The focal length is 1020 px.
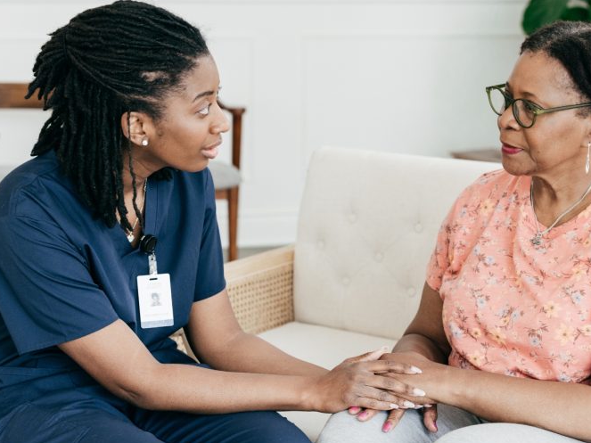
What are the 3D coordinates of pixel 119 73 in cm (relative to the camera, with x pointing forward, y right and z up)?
(152, -26, 22)

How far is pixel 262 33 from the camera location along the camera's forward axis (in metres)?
4.34

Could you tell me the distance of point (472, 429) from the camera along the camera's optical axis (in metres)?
1.50

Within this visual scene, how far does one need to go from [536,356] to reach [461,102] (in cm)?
314

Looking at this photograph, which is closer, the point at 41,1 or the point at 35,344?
the point at 35,344

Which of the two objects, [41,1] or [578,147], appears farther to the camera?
[41,1]

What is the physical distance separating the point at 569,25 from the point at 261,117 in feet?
9.56

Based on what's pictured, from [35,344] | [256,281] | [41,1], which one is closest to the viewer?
[35,344]

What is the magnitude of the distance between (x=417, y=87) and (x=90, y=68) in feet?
10.3

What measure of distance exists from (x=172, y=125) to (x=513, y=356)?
64cm

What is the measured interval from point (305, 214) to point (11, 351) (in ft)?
2.96

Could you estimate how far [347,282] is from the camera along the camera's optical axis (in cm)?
228

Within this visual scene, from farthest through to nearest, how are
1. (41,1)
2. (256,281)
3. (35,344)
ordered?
1. (41,1)
2. (256,281)
3. (35,344)

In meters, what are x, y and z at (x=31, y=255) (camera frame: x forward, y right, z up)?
(1.47, -0.38, -0.05)

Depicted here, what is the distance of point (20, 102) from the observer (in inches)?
150

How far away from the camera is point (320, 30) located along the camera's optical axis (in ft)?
14.4

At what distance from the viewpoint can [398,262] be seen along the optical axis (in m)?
2.20

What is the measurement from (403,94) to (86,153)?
3099mm

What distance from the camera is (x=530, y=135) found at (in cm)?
155

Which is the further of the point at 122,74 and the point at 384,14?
the point at 384,14

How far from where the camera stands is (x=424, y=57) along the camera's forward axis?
14.8 feet

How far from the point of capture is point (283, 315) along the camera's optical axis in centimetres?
238

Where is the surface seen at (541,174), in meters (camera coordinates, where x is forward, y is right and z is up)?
(1.60, 0.39, 0.07)
